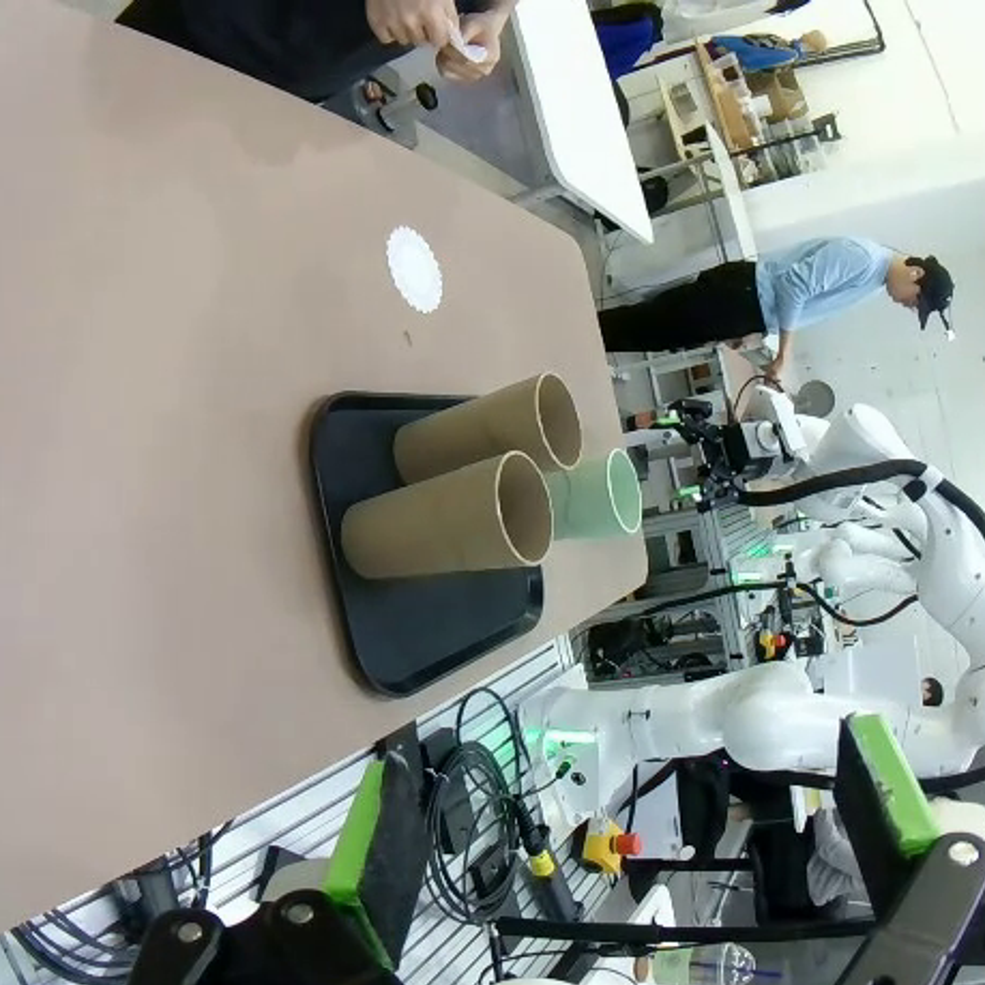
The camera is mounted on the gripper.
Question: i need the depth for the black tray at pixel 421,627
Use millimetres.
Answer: Close to 694 mm.

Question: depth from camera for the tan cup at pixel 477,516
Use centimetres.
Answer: Its depth is about 54.9 cm.

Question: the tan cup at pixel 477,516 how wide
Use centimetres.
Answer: I'd say 7.3 cm.

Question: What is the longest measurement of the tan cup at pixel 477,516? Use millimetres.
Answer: close to 173 mm

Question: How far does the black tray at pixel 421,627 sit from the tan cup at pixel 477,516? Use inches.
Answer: approx 7.5 in

